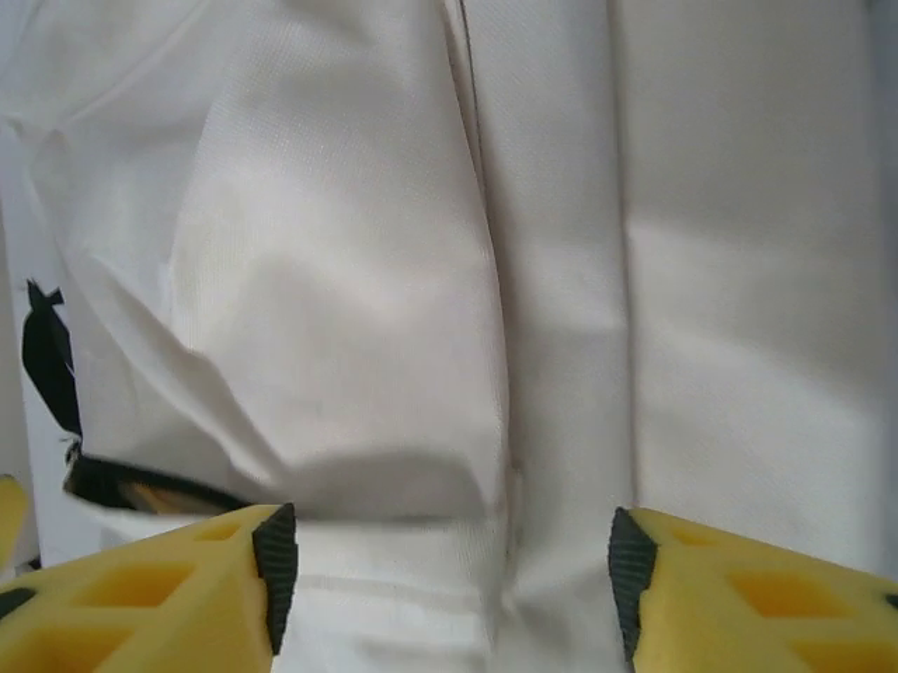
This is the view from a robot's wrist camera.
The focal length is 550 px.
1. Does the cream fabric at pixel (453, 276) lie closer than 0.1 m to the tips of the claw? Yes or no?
Yes
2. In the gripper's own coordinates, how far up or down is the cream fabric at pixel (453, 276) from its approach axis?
Up 0.024 m
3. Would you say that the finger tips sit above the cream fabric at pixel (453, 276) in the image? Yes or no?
No
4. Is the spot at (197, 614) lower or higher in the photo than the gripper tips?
Lower
